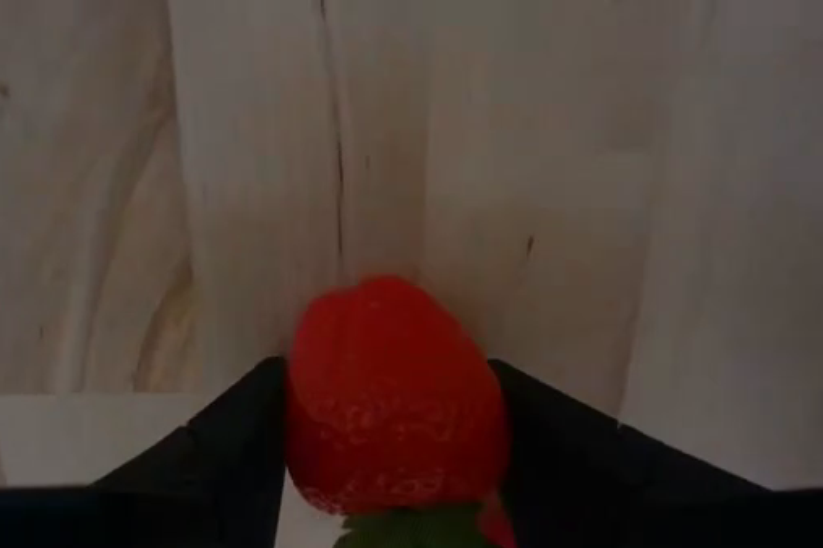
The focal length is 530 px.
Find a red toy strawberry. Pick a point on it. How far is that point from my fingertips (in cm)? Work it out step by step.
Where the fingertips would meet: at (384, 388), depth ~ 11.0 cm
Red toy strawberry: at (399, 438), depth ~ 8.3 cm
Forward = object depth - fingertip depth = 8.3 - 11.0 = -2.7 cm
Right of the fingertips ~ 0.0 cm
Down from the fingertips ~ 0.3 cm
Distance = sqrt(forward**2 + right**2 + down**2) = sqrt((-2.7)**2 + 0.0**2 + 0.3**2) = 2.7 cm
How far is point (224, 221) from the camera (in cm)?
10.2
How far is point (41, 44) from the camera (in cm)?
9.2
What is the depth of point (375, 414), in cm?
8.3
